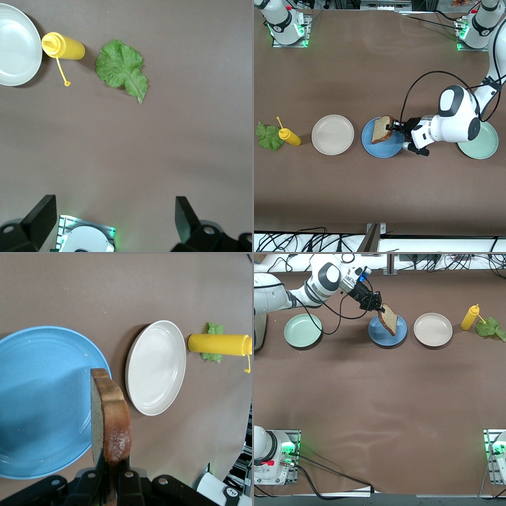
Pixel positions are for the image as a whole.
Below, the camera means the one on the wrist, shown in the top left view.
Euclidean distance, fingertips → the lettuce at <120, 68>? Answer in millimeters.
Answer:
About 416 millimeters from the lettuce at <120, 68>.
